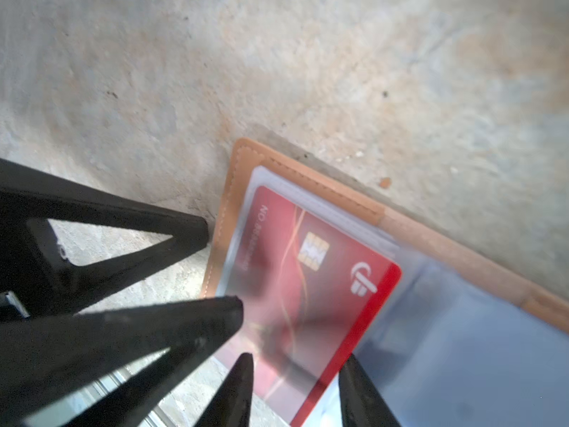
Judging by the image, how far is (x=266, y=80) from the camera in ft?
0.30

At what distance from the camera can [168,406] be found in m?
0.17

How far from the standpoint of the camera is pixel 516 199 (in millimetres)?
63

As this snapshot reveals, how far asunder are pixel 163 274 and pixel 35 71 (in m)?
0.15

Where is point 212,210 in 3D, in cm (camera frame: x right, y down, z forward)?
(-3.5, -0.1, 11.7)

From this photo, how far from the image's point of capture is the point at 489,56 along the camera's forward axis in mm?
62

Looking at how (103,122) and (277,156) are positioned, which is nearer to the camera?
(277,156)

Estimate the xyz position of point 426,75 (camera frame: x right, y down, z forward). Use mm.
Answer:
(40, -36, 68)

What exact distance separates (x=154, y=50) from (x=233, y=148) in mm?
60

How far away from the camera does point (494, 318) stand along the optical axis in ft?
0.22

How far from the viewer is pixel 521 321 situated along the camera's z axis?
0.06 meters

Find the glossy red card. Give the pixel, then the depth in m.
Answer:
[306, 285], 0.088 m

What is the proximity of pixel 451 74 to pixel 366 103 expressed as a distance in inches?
0.89

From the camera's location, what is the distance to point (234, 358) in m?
0.11

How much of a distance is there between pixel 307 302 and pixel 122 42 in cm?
14.5

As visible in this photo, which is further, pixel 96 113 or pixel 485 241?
pixel 96 113

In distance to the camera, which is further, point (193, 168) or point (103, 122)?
point (103, 122)

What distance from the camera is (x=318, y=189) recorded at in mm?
86
